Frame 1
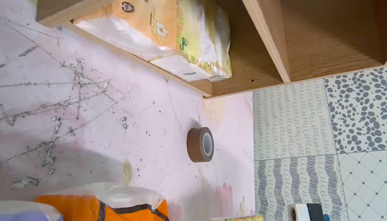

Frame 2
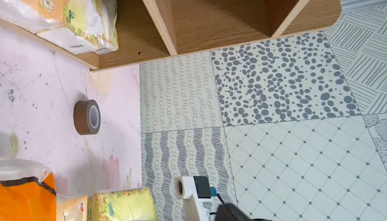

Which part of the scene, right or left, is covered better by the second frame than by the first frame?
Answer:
right
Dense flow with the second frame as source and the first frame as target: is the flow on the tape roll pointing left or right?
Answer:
right
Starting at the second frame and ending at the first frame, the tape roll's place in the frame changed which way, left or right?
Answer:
right
